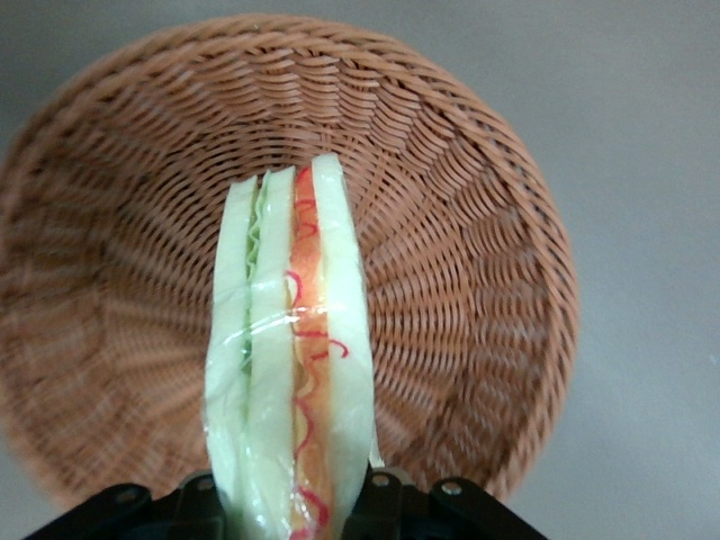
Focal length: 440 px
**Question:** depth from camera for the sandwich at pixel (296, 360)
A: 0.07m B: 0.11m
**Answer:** B

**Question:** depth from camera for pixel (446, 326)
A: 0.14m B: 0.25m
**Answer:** B

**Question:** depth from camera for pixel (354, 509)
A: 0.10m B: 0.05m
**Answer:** A

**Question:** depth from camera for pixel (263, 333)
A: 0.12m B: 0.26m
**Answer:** A

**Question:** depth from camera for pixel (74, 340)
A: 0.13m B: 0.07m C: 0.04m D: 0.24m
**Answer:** D

